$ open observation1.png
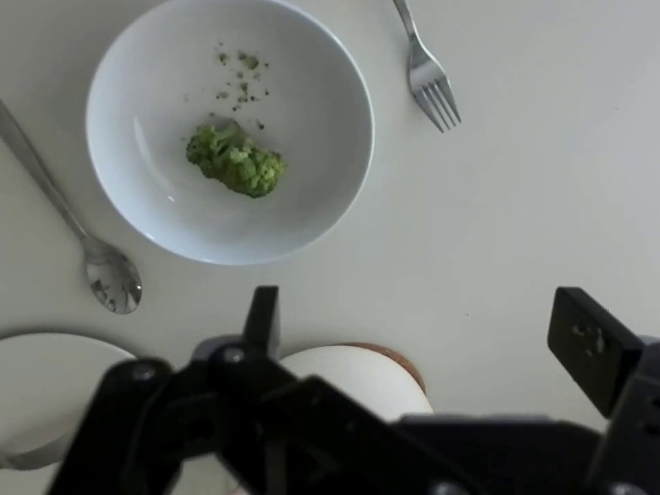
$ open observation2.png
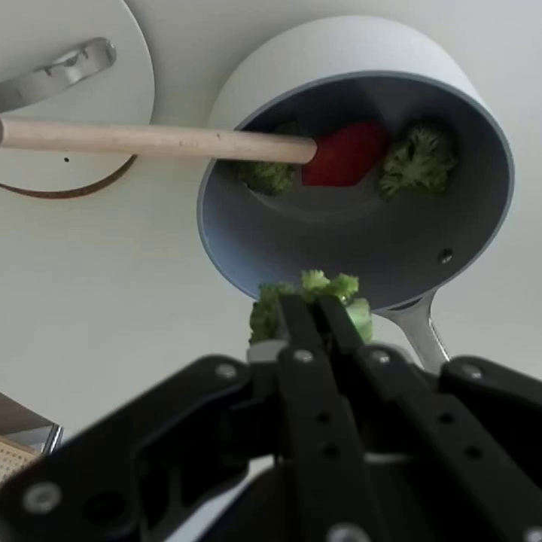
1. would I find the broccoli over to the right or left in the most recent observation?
Right.
